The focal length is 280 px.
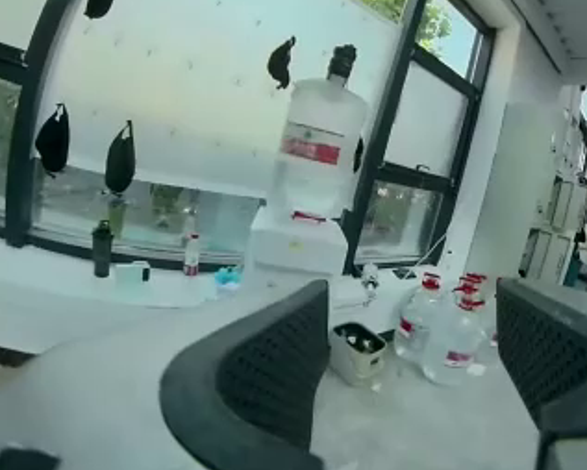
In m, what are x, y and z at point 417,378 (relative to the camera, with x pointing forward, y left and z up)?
(1.475, -0.614, -0.844)

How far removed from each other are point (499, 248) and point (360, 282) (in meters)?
1.037

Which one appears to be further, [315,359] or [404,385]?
[404,385]

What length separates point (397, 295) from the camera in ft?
5.568

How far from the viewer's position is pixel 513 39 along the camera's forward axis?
4.535ft

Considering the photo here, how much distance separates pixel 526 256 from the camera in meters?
1.594

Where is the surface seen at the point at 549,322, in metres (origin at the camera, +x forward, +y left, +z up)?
(0.050, -0.057, -0.026)

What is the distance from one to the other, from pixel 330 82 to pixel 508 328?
86.1cm

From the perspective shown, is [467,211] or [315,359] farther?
[467,211]

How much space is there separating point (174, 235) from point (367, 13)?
5.193ft

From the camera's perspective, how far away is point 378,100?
59.72 inches

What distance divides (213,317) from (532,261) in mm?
2366

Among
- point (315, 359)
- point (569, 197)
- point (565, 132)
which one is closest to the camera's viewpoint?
point (315, 359)

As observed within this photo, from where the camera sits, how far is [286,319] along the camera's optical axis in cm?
9.3

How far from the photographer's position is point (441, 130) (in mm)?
1765

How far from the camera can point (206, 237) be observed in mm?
1522

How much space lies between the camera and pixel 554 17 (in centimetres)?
120.6

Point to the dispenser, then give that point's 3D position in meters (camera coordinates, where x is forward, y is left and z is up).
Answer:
(299,237), at (0.879, -0.016, -0.009)
